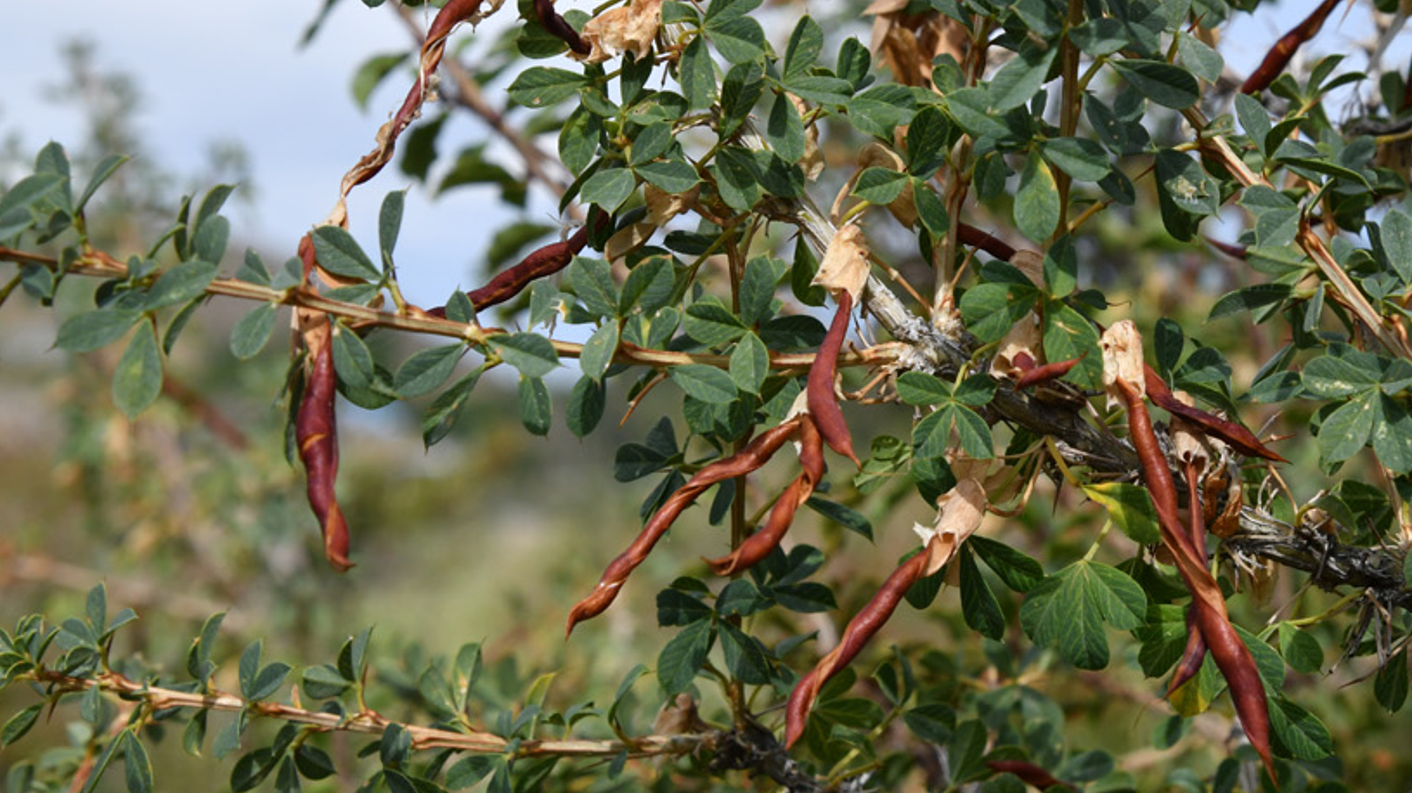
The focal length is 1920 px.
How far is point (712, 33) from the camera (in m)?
0.21
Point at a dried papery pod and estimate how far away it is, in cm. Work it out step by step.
Pixel: (319, 421)
Opposite edges: (304, 238), (335, 568)
Size in pixels = √((335 − 304)² + (568 − 238)²) = 331 px
Physical size ≈ 3.5 cm
Distance from the camera = focal length × physical size ÷ size in pixels = 1920 × 3.5 ÷ 331 = 20.3 cm
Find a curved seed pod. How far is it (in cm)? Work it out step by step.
Pixel: (1178, 542)
Opposite edges: (1111, 328), (1270, 769)
Size in pixels = √((1270 − 1111)² + (769 − 328)²) = 469 px
Physical size ≈ 4.8 cm
Distance from the camera = focal length × physical size ÷ size in pixels = 1920 × 4.8 ÷ 469 = 19.7 cm
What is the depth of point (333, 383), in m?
0.20
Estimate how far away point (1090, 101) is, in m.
0.21
